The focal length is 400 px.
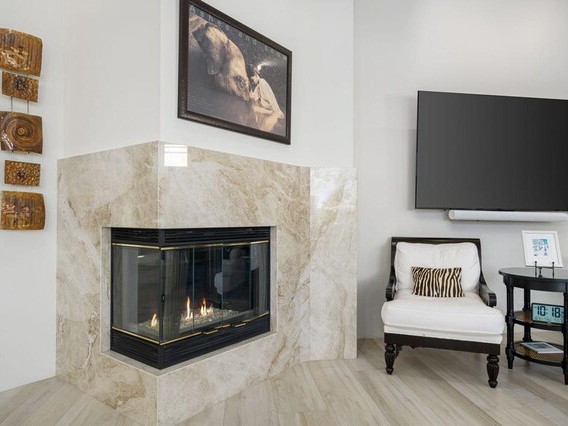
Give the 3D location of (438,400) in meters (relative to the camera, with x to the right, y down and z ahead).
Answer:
(0.92, 1.11, 2.37)

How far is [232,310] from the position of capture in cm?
261

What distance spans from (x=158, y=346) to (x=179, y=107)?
4.21ft

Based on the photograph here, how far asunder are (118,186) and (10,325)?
1126mm

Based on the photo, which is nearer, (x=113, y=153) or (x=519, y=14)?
(x=113, y=153)

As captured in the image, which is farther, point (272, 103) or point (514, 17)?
point (514, 17)

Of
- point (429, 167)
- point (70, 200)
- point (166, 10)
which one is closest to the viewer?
point (166, 10)

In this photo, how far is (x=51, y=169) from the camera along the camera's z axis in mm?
2676

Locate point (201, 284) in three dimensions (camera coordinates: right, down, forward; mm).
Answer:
(-487, 423, 2395)

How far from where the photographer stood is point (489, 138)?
3.60 metres

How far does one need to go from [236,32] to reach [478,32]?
2596mm

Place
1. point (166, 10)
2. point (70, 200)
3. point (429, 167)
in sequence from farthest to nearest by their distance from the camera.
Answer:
point (429, 167) > point (70, 200) > point (166, 10)

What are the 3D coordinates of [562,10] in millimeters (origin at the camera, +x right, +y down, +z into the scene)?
(2760, -2006, 3928)

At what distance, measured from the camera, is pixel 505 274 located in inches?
114

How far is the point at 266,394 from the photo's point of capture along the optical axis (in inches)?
96.4

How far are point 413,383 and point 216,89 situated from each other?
7.36 ft

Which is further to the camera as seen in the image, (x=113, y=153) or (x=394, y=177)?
(x=394, y=177)

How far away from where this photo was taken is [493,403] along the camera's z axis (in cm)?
232

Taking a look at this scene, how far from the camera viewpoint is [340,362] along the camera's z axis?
3.02m

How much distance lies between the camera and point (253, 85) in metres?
2.68

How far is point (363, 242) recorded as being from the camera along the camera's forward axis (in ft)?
12.1

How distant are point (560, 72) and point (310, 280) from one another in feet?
10.8

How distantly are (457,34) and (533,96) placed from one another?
99cm
